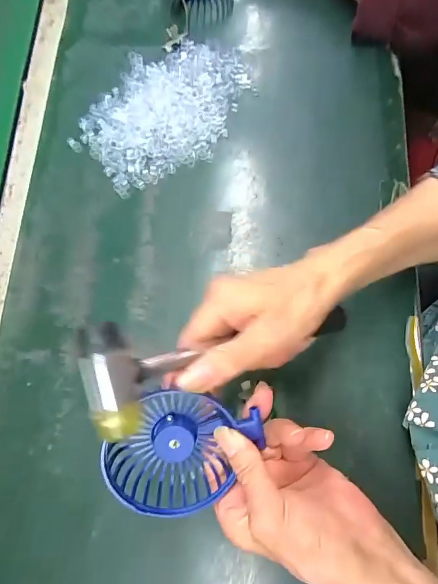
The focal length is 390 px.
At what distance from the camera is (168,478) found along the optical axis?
276mm

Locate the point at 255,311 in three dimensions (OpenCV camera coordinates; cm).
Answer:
(2.6, 1.6, 24.9)

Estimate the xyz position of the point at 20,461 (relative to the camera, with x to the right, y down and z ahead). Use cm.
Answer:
(-17.3, 15.7, 35.4)

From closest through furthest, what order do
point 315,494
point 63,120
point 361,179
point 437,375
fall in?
point 315,494 < point 437,375 < point 361,179 < point 63,120

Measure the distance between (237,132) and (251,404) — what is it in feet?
1.068

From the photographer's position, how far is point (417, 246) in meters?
0.294

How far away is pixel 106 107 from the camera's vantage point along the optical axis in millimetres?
483

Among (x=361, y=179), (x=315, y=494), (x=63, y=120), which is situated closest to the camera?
(x=315, y=494)

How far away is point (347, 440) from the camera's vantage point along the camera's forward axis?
324 mm

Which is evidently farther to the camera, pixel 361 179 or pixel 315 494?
pixel 361 179

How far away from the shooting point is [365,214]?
16.41 inches

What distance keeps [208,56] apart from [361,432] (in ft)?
1.488

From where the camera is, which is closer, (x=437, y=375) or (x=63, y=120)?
(x=437, y=375)

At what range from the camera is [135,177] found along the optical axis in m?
0.453

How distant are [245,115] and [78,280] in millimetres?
264

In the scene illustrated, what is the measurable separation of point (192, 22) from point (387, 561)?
594mm

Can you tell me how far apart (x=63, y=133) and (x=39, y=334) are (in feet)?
0.775

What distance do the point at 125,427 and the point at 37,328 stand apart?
0.770ft

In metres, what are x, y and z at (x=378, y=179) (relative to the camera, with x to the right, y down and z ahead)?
(0.180, -0.117, 0.429)

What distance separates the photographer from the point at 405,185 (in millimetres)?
422

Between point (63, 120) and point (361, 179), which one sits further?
point (63, 120)

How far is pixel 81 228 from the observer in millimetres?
436

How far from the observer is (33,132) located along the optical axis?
0.495m
